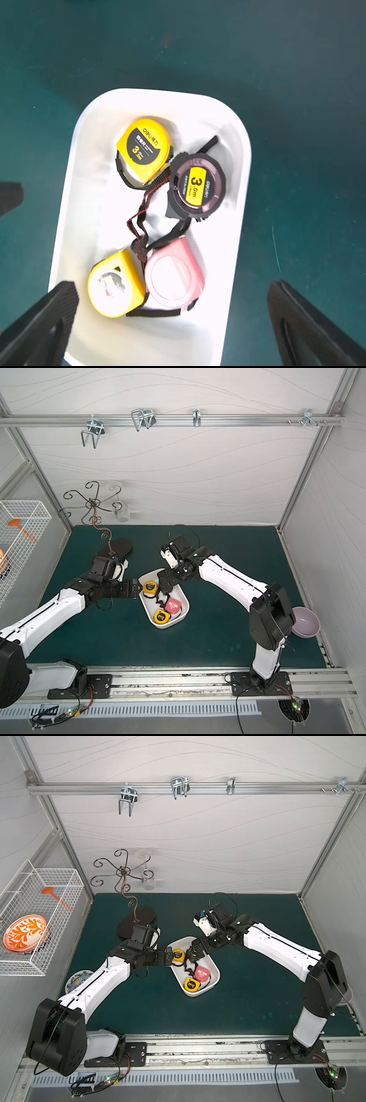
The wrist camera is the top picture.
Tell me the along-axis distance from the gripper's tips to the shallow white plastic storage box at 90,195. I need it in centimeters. Something like 13.5 cm.
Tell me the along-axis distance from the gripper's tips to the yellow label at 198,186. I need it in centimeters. Something like 11.4 cm.
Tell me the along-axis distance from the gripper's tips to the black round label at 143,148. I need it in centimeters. Something like 15.1 cm.
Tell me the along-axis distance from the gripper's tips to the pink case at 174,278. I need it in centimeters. Something like 9.2 cm.
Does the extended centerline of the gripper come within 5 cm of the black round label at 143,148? Yes.
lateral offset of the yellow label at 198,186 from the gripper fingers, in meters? Roughly 0.030 m to the right.
